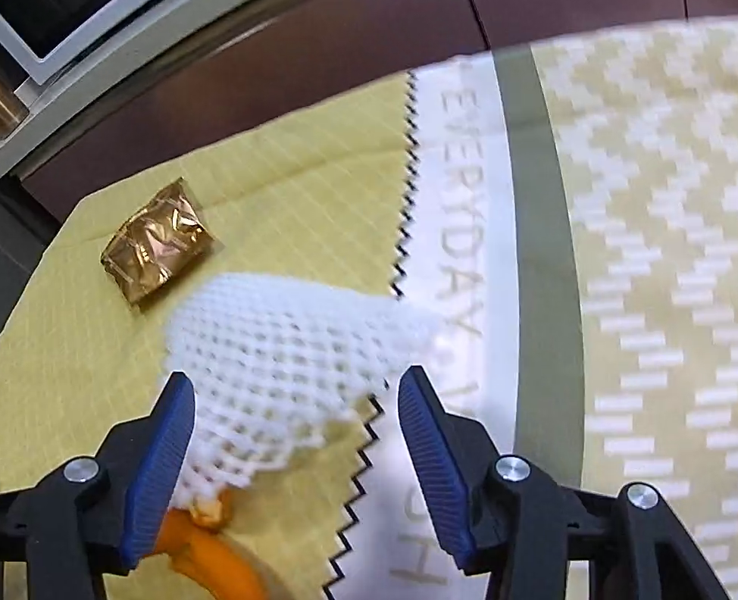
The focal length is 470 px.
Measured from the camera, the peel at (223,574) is 128 mm away.
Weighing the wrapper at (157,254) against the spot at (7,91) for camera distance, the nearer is the wrapper at (157,254).
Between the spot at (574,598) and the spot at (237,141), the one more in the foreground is the spot at (574,598).
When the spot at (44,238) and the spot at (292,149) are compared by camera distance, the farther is the spot at (44,238).
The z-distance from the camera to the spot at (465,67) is 232 mm.
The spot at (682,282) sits 138 mm from the camera.
